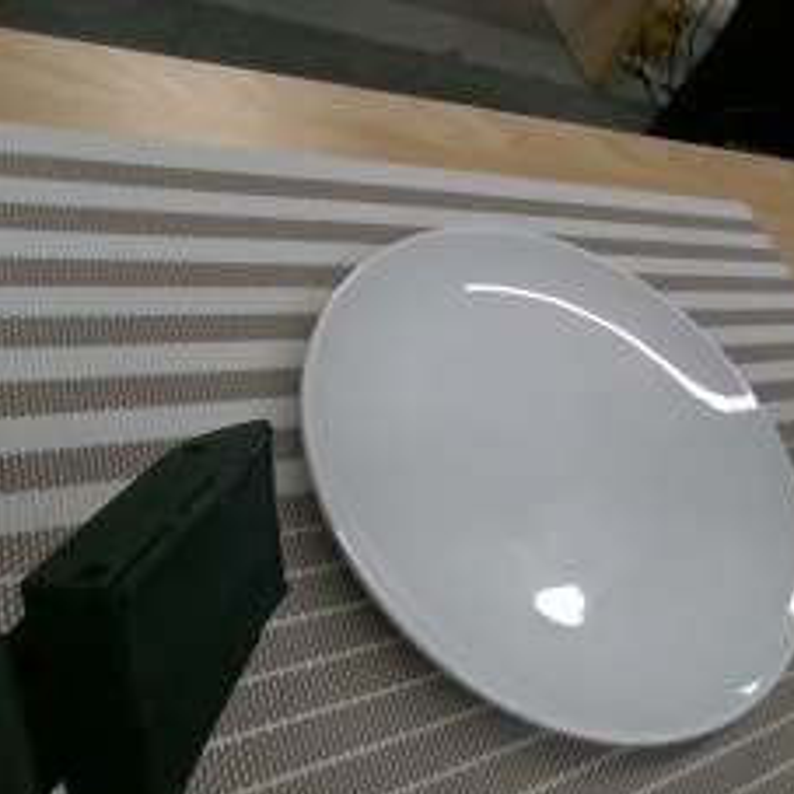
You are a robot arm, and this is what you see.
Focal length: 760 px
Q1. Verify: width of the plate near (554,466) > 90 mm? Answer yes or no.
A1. yes

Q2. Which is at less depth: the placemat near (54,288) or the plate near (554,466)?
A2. the placemat

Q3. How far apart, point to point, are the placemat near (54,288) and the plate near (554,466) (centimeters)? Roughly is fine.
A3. about 17 cm

